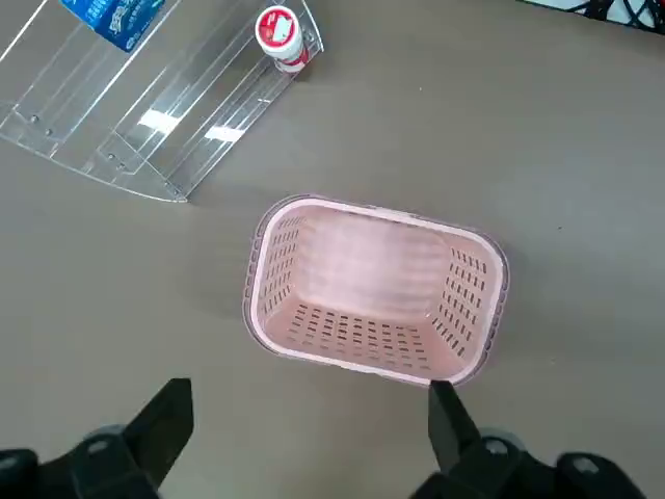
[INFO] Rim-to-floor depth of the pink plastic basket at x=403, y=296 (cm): 17.2
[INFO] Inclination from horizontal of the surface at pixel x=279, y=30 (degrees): 6
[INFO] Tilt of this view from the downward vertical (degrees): 9
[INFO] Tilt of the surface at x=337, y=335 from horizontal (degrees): 86
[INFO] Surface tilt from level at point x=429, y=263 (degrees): 4
